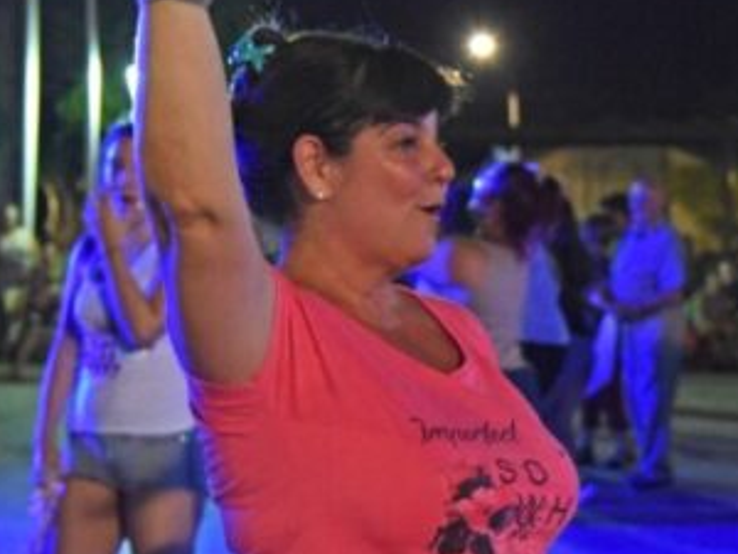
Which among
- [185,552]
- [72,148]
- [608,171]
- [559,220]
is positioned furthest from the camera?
[608,171]

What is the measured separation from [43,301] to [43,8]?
8.62 m

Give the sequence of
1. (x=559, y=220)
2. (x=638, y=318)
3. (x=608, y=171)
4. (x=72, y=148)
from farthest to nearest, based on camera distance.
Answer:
(x=608, y=171), (x=72, y=148), (x=638, y=318), (x=559, y=220)

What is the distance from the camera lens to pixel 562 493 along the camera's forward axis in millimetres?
2484

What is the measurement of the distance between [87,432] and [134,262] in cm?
50

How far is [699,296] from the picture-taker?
2302 centimetres

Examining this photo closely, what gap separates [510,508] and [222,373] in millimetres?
429

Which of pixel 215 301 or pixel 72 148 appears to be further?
pixel 72 148

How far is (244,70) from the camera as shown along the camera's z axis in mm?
2529

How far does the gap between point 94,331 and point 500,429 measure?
126 inches

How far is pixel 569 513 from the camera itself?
250cm

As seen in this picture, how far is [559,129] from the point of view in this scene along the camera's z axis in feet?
103

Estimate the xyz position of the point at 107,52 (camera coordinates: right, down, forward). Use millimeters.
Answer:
(-4053, -3493, 29587)

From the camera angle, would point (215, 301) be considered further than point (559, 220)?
No

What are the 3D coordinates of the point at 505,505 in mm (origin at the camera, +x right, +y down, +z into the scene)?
(175, 294, 2378)

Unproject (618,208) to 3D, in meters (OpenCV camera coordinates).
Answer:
(2.16, -0.60, 15.97)

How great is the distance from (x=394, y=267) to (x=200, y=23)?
491mm

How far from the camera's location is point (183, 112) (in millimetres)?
2167

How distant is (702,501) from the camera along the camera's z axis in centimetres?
1101

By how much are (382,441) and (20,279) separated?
854 inches

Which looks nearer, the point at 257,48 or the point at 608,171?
the point at 257,48

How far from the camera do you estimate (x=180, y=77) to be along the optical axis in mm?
2171

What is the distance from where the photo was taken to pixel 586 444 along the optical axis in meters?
13.4
